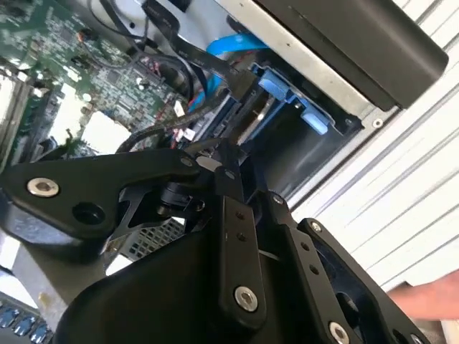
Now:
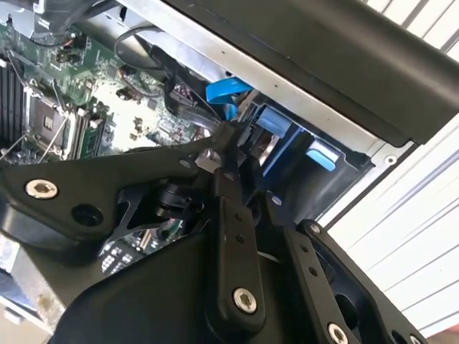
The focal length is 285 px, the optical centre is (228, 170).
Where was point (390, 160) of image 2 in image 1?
[377, 123]
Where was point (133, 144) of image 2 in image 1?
[84, 119]
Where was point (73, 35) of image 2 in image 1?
out of view
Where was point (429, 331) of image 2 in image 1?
hidden
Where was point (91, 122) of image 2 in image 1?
[35, 89]
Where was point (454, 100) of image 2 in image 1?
[432, 73]
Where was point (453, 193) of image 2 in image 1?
[387, 179]
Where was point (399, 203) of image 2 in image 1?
[344, 188]
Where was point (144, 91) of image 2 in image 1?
[105, 61]
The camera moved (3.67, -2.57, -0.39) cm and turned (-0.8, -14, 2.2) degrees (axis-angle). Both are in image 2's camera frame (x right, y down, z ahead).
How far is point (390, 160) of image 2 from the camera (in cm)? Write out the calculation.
Match in image 1: (377, 123)
Lens distortion: small
With the camera's turn undone = (377, 123) rotated by (0.8, 14, -2.2) degrees = (479, 102)
Shift in x = 479 - 390 = 89 px
Pixels from centre = 479 - 228 = 251 px
Depth = (focal length * move right - pixels from centre * move ahead) / shift = (285 * 3.67 - 251 * (-0.39)) / 89 = (1045.95 - (-97.89)) / 89 = 1143.84 / 89 = 12.9 cm
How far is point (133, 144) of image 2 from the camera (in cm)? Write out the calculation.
Match in image 1: (84, 119)
Lens distortion: small
With the camera's turn undone = (84, 119) rotated by (0.8, 14, -2.2) degrees = (161, 123)
Shift in x = 161 - 133 = 28 px
Pixels from centre = 161 - 228 = -67 px
Depth = (focal length * move right - pixels from centre * move ahead) / shift = (285 * 3.67 - (-67) * (-0.39)) / 28 = (1045.95 - 26.13) / 28 = 1019.82 / 28 = 36.4 cm
